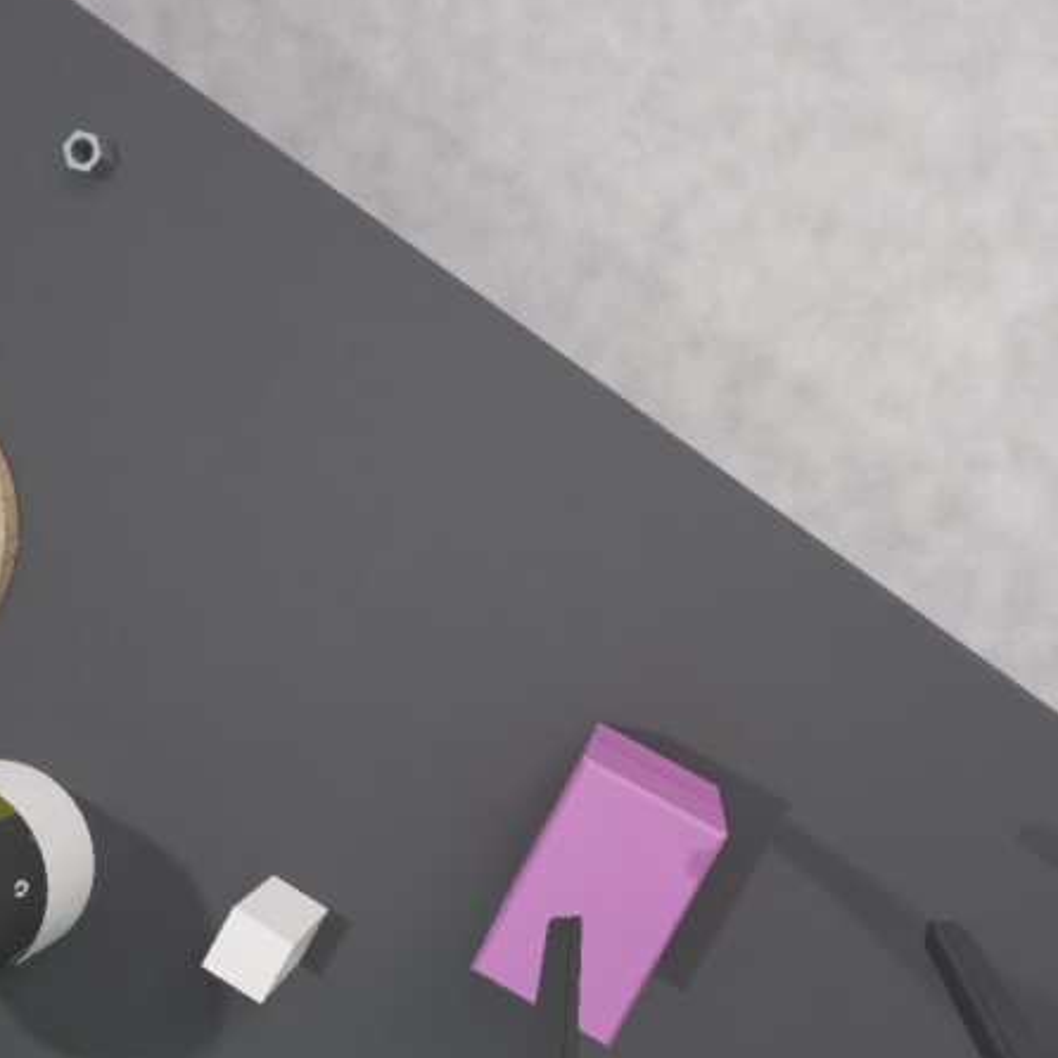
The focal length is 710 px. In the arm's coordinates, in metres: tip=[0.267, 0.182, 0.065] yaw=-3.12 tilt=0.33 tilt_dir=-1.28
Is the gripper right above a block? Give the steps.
Block: at (608, 874)
Spot straight below the gripper: (720, 784)
Offset right in the picture ≈ -0.026 m
Offset up in the picture ≈ -0.009 m
Picture right, in the arm's axes = (cos(yaw), sin(yaw)) = (cos(-3.12), sin(-3.12)) = (-1.000, -0.022)
Picture up, in the arm's axes = (-sin(yaw), cos(yaw)) = (0.022, -1.000)
Move = offset right × picture right + offset up × picture up = -0.026 × (-1.000, -0.022) + (-0.009) × (0.022, -1.000) = (0.026, 0.010) m
Goal = tip + move = (0.267, 0.182) + (0.026, 0.010) = (0.293, 0.192) m
Length of the move = √(0.026² + 0.010²) = 0.028 m
Lined up (within 0.02 m)? 0.028 ≥ 0.02, so no
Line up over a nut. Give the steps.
Nut: at (81, 150)
Spot straight below the gripper: (720, 784)
Offset right in the picture ≈ -0.172 m
Offset up in the picture ≈ 0.167 m
Picture right, in the arm's axes = (cos(yaw), sin(yaw)) = (cos(-3.12), sin(-3.12)) = (-1.000, -0.022)
Picture up, in the arm's axes = (-sin(yaw), cos(yaw)) = (0.022, -1.000)
Move = offset right × picture right + offset up × picture up = -0.172 × (-1.000, -0.022) + 0.167 × (0.022, -1.000) = (0.176, -0.163) m
Goal = tip + move = (0.267, 0.182) + (0.176, -0.163) = (0.443, 0.019) m
Length of the move = √(0.176² + (-0.163)²) = 0.240 m
Lined up already (within 0.02 m)? 0.240 ≥ 0.02, so no
